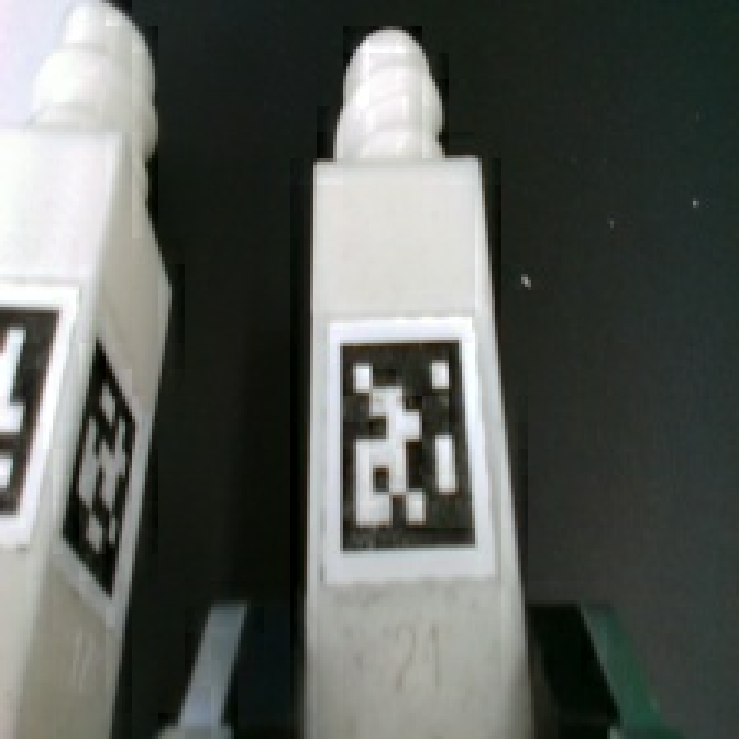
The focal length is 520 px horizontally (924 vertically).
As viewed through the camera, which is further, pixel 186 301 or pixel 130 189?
pixel 186 301

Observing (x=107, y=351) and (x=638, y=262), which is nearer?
(x=107, y=351)

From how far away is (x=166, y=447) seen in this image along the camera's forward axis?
10.7 centimetres

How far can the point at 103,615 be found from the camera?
0.087m

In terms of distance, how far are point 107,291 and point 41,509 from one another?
0.075ft

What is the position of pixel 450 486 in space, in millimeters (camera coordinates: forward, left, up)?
(71, -10, -9)

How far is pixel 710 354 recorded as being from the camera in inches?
4.77

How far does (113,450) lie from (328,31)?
3.48 inches

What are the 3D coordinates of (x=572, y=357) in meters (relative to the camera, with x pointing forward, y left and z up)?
(0.119, -0.045, 0.001)

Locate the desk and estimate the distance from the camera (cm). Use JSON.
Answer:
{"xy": [628, 199], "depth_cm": 13.4}

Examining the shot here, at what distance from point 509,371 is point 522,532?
0.021 meters

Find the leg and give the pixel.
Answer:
[414,397]

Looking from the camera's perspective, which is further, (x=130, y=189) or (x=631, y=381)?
(x=631, y=381)

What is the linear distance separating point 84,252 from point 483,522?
67 mm

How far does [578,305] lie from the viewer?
4.85 inches

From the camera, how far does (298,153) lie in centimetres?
13.2

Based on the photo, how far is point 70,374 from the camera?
78 millimetres

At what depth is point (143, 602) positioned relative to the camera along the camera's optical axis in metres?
0.098

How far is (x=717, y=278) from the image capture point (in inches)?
5.03
